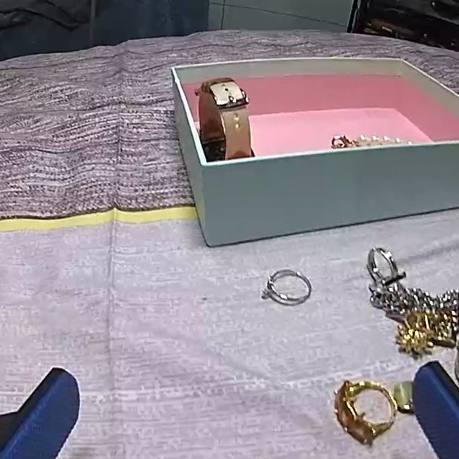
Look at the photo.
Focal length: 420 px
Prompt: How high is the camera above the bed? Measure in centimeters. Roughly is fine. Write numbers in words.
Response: fourteen centimetres

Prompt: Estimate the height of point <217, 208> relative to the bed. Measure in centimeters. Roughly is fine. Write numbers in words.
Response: two centimetres

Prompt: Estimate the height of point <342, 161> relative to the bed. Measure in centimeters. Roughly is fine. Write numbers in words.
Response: four centimetres

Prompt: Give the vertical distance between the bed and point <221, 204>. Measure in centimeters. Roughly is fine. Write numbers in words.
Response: two centimetres

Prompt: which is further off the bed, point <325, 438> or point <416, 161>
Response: point <416, 161>

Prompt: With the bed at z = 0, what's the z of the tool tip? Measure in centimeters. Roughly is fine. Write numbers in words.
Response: three centimetres

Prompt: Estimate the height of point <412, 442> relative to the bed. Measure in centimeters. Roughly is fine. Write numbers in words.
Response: zero centimetres

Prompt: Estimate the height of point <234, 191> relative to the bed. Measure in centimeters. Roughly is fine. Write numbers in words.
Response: three centimetres

